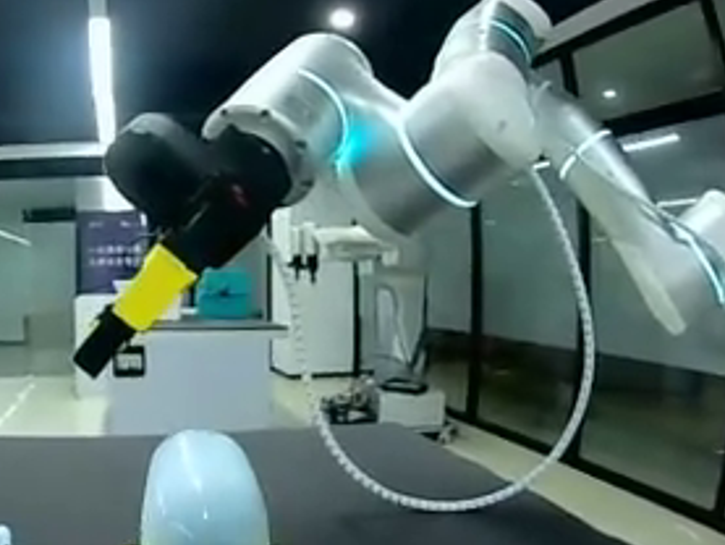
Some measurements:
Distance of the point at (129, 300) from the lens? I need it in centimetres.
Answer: Close to 24.7 cm.
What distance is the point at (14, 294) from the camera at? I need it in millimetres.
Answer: It's roughly 3937 mm from the lens.
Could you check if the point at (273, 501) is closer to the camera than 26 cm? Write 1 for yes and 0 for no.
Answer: 0
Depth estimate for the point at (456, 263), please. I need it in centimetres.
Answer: Roughly 388.6 cm.
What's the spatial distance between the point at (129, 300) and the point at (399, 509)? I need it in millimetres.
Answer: Around 322 mm, point to point.
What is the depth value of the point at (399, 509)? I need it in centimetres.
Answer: Depth: 45.6 cm.
